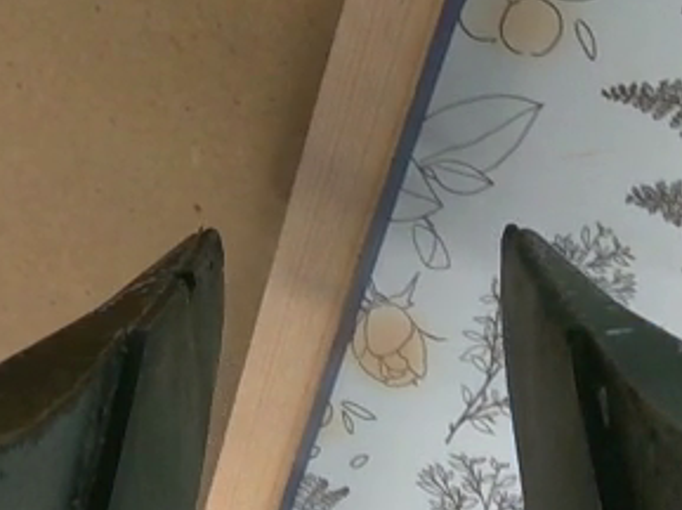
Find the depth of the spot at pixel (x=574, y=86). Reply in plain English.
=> The camera is separated from the spot at pixel (x=574, y=86) by 15 centimetres.
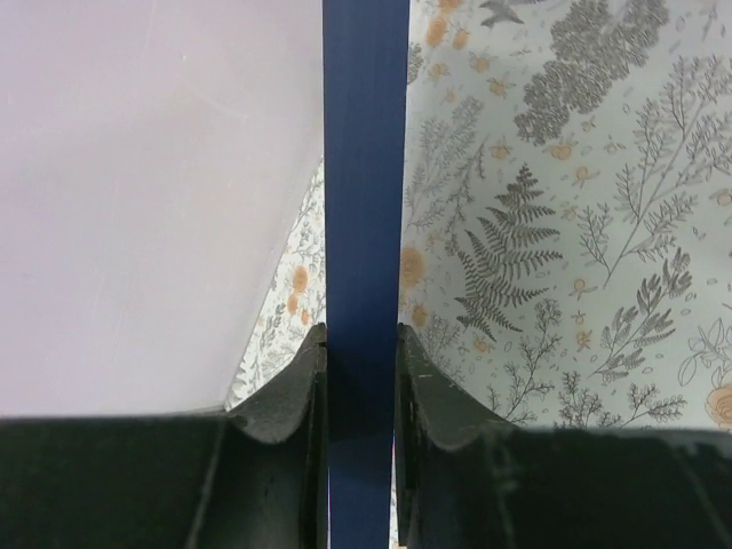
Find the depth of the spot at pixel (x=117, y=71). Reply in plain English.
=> The camera is separated from the spot at pixel (x=117, y=71) by 48 centimetres.
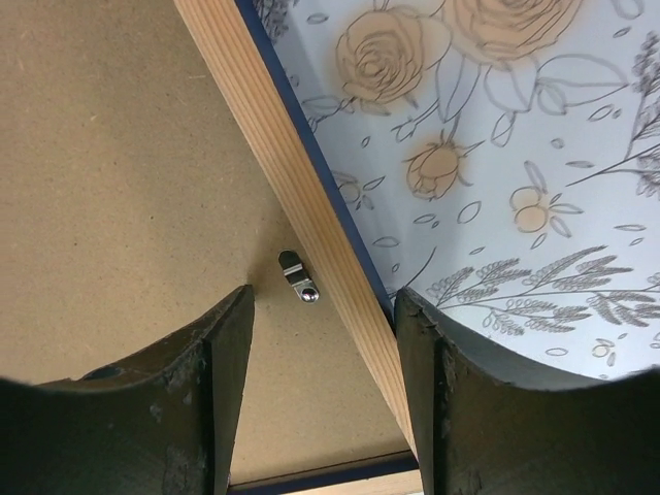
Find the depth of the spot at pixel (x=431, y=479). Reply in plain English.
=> The camera is separated from the spot at pixel (x=431, y=479) by 10 centimetres.
